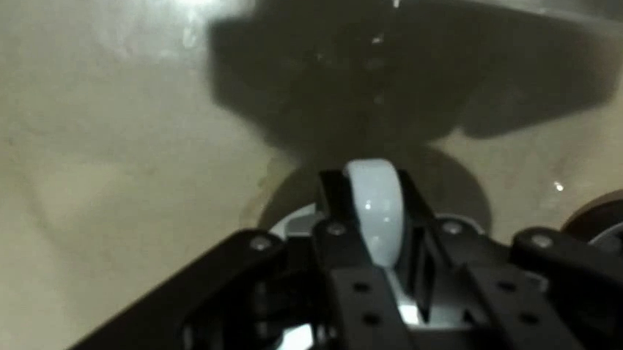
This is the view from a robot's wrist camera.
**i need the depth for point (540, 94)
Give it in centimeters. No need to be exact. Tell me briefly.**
Maybe 19 cm.

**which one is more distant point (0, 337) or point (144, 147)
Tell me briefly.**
Point (0, 337) is farther.

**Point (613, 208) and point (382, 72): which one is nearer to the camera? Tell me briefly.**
Point (382, 72) is nearer.

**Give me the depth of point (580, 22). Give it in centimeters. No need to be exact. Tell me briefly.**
About 18 cm from the camera.

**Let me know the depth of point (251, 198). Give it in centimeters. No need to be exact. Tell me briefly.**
Roughly 21 cm.

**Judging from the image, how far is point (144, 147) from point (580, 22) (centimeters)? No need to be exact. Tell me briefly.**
Approximately 15 cm.

